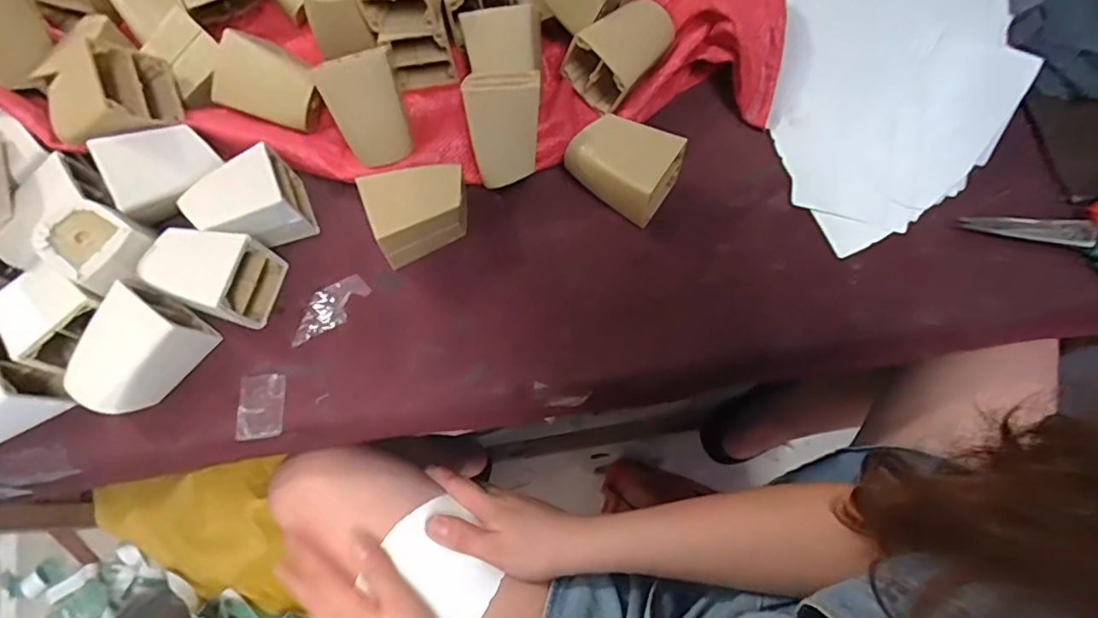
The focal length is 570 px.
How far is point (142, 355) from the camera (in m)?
0.37
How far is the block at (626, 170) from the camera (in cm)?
42.8
